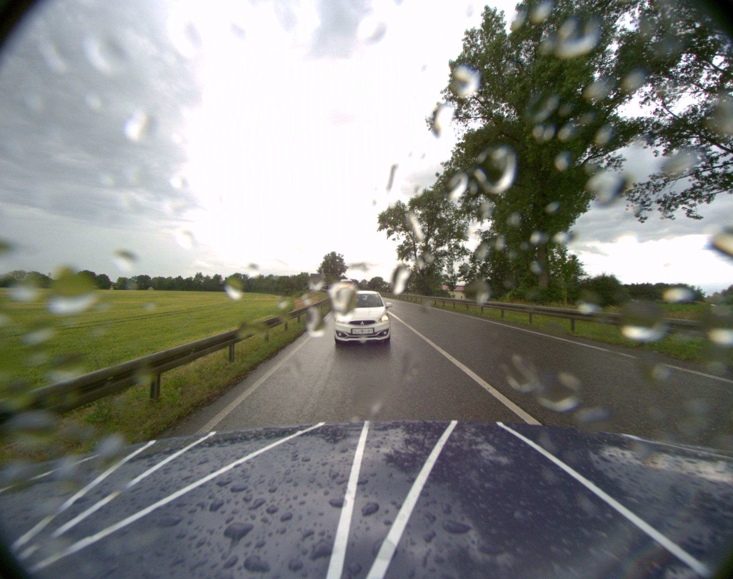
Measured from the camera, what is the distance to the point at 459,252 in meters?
53.9

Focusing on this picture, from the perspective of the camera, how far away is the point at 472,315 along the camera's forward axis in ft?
48.5

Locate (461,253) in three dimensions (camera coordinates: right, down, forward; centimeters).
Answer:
(1977, -815, 5451)

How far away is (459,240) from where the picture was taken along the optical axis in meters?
47.4

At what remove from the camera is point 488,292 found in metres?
51.7

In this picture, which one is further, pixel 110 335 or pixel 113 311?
pixel 113 311

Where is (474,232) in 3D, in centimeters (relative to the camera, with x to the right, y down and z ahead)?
(1826, -1019, 4402)

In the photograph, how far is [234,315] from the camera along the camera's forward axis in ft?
101

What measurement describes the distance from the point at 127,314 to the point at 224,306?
638 inches

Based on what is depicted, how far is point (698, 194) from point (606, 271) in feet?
70.5

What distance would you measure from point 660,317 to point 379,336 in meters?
12.8

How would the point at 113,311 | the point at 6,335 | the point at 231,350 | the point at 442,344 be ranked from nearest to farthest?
the point at 231,350 → the point at 442,344 → the point at 6,335 → the point at 113,311

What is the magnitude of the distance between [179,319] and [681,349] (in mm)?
32998

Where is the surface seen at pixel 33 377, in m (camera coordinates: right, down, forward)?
(-10.96, 2.79, 8.43)

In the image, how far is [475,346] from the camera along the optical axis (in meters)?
7.05

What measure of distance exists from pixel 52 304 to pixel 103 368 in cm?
5048

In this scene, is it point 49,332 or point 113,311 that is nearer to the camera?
point 49,332

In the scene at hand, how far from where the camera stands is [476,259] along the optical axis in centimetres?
5287

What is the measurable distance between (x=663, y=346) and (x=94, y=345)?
2349cm

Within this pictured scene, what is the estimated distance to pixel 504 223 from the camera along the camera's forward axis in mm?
24624

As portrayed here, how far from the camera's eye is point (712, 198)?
61.4 ft

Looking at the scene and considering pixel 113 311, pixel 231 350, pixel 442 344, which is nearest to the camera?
pixel 231 350

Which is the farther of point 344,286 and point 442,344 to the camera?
point 344,286
